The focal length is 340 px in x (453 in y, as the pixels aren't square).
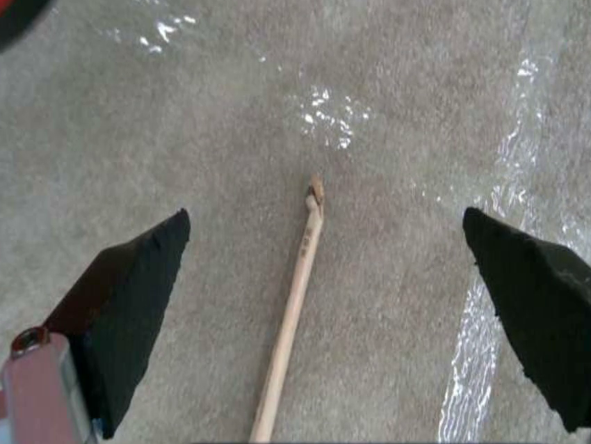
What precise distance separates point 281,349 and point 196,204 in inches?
4.59

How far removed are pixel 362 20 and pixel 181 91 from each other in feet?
0.528

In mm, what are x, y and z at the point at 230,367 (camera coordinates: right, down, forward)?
(-55, 92, 287)

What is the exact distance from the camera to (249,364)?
0.946ft

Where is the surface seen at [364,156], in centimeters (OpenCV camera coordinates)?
(5.8, -4.1, 28.3)

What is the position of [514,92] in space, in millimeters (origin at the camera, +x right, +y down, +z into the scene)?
(183, -81, 278)

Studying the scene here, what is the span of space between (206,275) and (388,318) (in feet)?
0.513

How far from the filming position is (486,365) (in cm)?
26.8

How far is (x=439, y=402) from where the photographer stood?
27.2 cm

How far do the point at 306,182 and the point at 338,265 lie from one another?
0.060 m

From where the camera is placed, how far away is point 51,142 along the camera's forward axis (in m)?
0.285

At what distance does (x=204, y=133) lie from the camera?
29.3cm

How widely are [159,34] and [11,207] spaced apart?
0.532ft

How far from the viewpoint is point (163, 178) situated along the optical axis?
0.951 feet

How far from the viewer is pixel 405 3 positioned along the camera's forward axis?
11.01 inches

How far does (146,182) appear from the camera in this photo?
0.288 m

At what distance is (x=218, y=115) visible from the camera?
0.293 metres

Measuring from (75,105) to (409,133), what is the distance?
28.0cm
